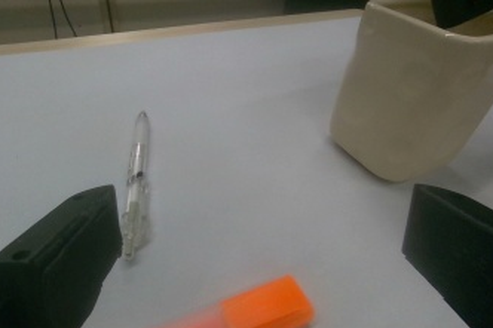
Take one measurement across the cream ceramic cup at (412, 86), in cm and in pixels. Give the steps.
Physical span ≈ 9.4 cm
Edges: (348, 67), (487, 109)
Span in pixels = √((487 - 348)² + (109 - 67)²) = 145 px
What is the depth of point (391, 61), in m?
0.195
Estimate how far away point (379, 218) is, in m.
0.215
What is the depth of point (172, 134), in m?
0.268
